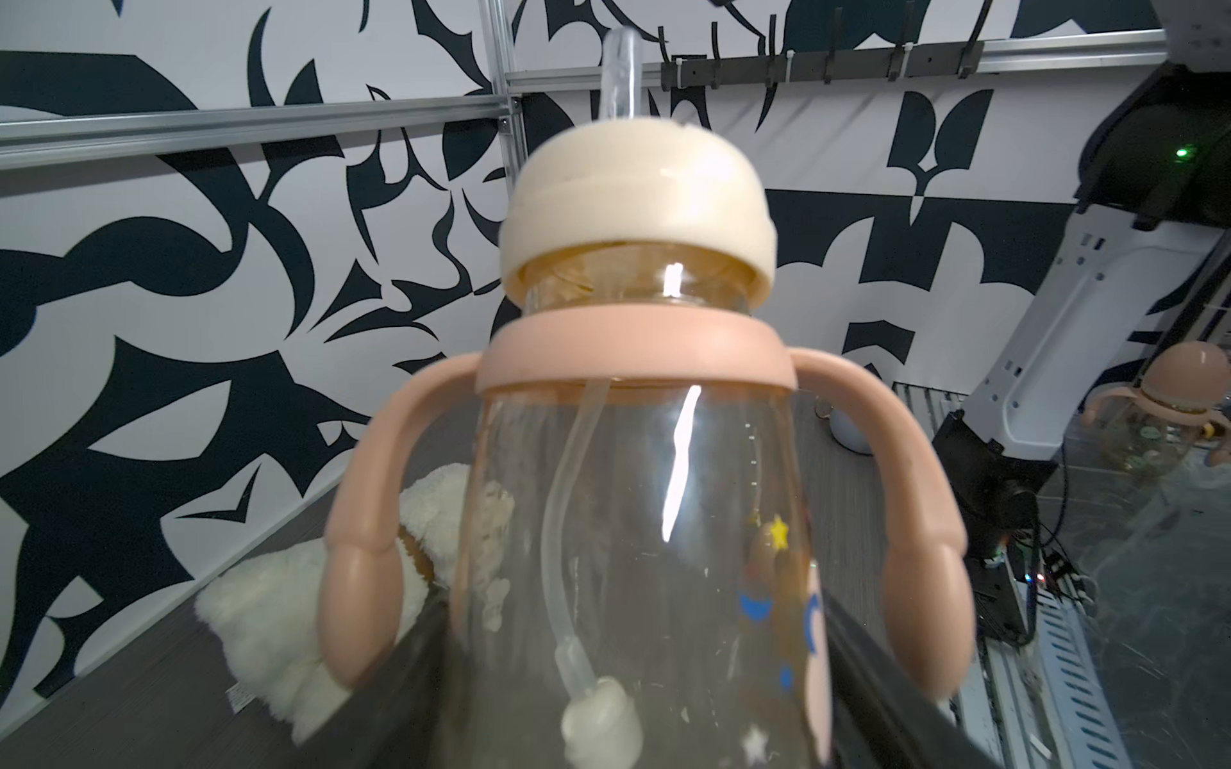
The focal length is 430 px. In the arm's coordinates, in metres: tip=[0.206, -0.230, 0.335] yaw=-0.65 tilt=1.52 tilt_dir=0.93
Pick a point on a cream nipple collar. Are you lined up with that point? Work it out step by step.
Cream nipple collar: pixel (636, 199)
Where the gripper would land if lowered straight down: (627, 613)
Error right in the picture ≈ 0.006 m
Error up in the picture ≈ 0.013 m
Picture right, in the arm's axes = (cos(yaw), sin(yaw)) = (cos(-0.65), sin(-0.65)) = (0.796, -0.605)
Picture up, in the arm's axes = (-sin(yaw), cos(yaw)) = (0.605, 0.796)
Move = error right × picture right + error up × picture up = 0.006 × (0.796, -0.605) + 0.013 × (0.605, 0.796) = (0.013, 0.007) m
Goal = tip + move = (0.206, -0.230) + (0.013, 0.007) = (0.219, -0.223) m
Length of the move = √(0.013² + 0.007²) = 0.015 m
Lined up (within 0.02 m)? 0.015 < 0.02, so yes
